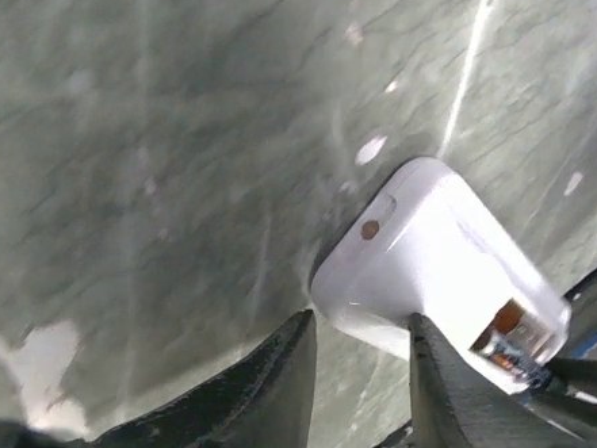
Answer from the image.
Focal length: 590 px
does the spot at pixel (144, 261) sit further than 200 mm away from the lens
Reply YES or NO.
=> NO.
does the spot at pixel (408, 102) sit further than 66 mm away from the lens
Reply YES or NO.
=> YES.
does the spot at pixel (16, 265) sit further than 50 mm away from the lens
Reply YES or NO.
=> YES.
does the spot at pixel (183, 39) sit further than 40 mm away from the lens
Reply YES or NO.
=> YES.
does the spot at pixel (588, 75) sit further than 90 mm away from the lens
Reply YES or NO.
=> YES.
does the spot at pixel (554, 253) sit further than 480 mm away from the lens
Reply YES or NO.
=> NO.
